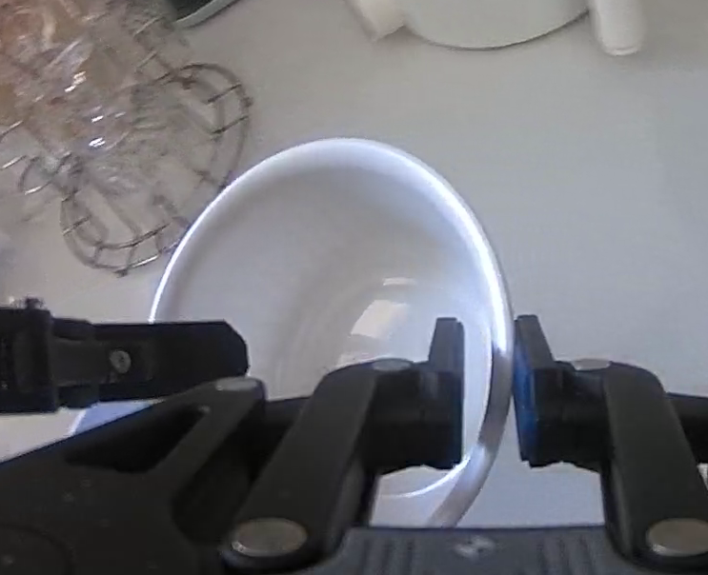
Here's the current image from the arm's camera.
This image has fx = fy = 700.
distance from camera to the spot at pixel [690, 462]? around 0.07 m
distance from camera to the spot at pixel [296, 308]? around 0.19 m
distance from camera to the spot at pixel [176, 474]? around 0.07 m
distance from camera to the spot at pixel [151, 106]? around 0.38 m
